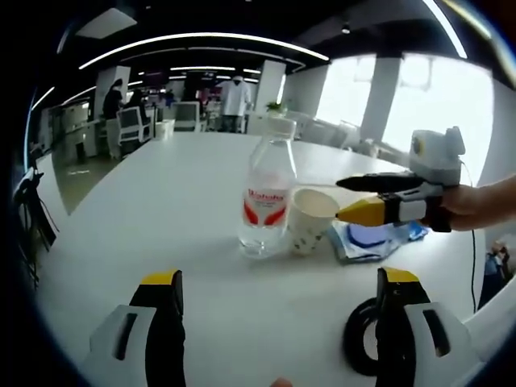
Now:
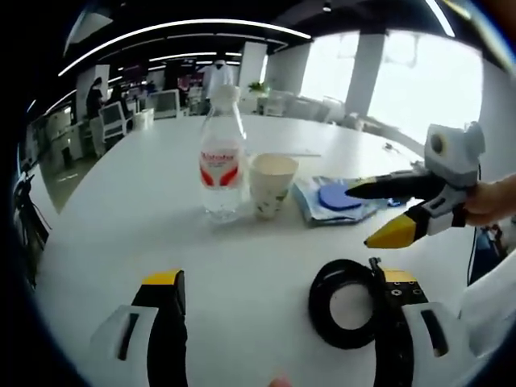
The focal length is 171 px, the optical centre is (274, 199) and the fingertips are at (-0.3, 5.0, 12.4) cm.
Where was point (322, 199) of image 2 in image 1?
[352, 236]
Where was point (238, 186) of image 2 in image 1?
[281, 225]
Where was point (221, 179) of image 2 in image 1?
[266, 219]
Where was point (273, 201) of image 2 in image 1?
[312, 240]
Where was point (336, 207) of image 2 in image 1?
[364, 244]
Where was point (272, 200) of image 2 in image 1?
[310, 239]
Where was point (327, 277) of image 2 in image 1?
[361, 314]
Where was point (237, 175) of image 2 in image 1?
[283, 215]
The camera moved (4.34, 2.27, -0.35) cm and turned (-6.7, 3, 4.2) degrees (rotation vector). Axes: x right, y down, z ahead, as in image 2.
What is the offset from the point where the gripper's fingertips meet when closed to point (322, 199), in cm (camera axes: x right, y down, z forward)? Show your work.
In image 1: (352, 236)
Lens distortion: too large to triangulate
Depth by eye ~ 29.6 cm
Right of the camera = (x - centre x) * depth / focal length = (322 - 274) * 29.6 / 171 = 8.3 cm
Down from the camera = (y - centre y) * depth / focal length = (199 - 199) * 29.6 / 171 = 0.0 cm
From the fingertips = (right, down, depth) - fingertips = (8.3, 0.0, 29.6) - (-0.3, 5.0, 12.4) = (8.6, -5.0, 17.2) cm
Between the fingers? no
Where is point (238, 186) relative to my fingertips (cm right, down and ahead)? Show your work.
In image 1: (281, 225)
Lens distortion: small
Without the rotation = (281, 225) rotated by (6.7, -3, -4.2) degrees = (273, 205)
Parallax in x = 273 - 238 = 35 px
Pixels from centre = 273 - 274 = -1 px
Depth = (focal length * move right - pixels from centre * move ahead) / parallax = (171 * 4.34 - (-1) * (-0.35)) / 35 = (742.14 - 0.35) / 35 = 741.79 / 35 = 21.2 cm
Right of the camera = (x - centre x) * depth / focal length = (238 - 274) * 21.2 / 171 = -4.5 cm
Down from the camera = (y - centre y) * depth / focal length = (186 - 199) * 21.2 / 171 = -1.6 cm
From the fingertips = (right, down, depth) - fingertips = (-4.5, -1.6, 21.2) - (-0.3, 5.0, 12.4) = (-4.2, -6.6, 8.8) cm
Between the fingers? no
